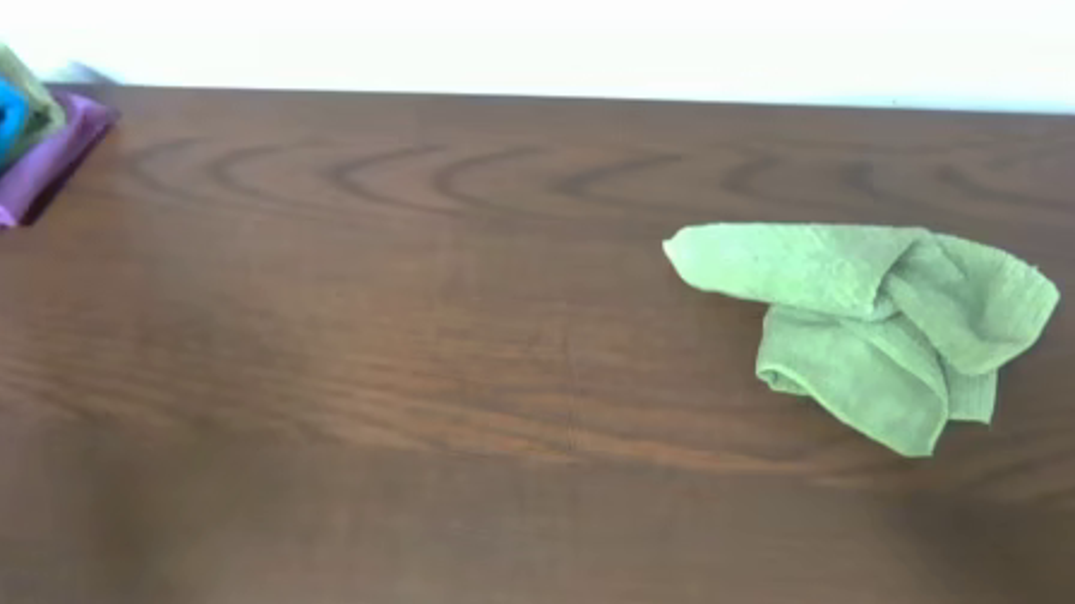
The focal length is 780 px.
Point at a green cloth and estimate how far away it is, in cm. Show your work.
Location: (905, 305)
Edges: (704, 225), (995, 374)
Span in pixels = sqrt((995 - 704)**2 + (374 - 225)**2) = 327 px
Physical span ~ 21.7 cm
Distance from the camera = focal length * physical span / span in pixels = 780 * 21.7 / 327 = 51.8 cm
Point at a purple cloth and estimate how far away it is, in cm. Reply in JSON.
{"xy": [3, 204], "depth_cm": 63.1}
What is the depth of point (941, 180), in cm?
60.9
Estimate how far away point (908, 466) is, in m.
0.504
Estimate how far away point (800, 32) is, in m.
0.606
